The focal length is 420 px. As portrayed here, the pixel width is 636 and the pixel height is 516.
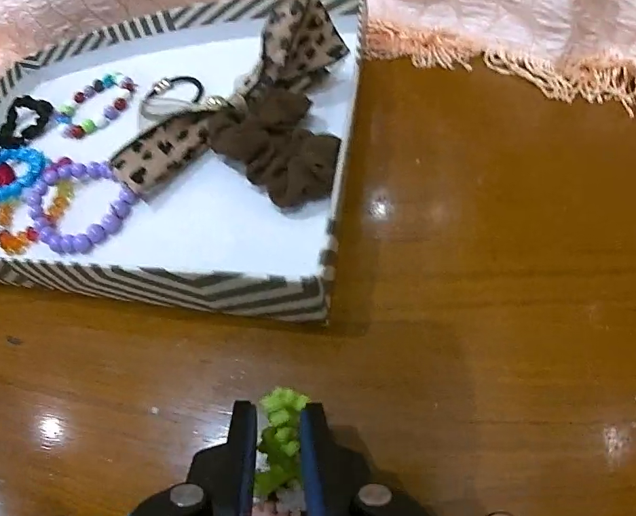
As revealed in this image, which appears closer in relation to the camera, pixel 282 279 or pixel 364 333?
pixel 282 279

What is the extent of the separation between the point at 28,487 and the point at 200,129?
0.630 feet

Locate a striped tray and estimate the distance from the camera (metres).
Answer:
(180, 288), 0.143 metres

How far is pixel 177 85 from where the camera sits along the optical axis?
26.0cm

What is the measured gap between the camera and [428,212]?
0.181 metres

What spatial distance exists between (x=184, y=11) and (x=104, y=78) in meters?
0.082

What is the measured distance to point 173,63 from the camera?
0.279m

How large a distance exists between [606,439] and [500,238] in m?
0.094

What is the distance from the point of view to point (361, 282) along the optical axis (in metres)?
0.165

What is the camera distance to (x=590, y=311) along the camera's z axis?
0.145 meters

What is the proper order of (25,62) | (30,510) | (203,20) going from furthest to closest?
(25,62) → (203,20) → (30,510)

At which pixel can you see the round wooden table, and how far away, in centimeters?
(561, 352), 13.8 centimeters

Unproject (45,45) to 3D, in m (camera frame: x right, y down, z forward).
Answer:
(-0.255, -0.220, 0.305)

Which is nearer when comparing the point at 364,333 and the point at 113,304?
the point at 364,333

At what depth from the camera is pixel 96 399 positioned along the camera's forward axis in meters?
0.147

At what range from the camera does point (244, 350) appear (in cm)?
15.4

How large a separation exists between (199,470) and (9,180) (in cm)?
27.1

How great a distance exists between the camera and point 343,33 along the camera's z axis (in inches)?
10.50

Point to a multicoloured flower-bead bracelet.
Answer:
(279, 440)

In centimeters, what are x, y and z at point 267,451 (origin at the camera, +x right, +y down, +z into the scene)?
(-1.5, 5.9, 11.7)
